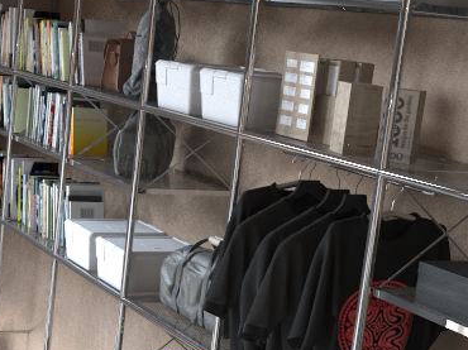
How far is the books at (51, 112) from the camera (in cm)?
429.5
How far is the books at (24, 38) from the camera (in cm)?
440.7
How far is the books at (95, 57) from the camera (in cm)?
384.2
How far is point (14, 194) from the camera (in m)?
4.38
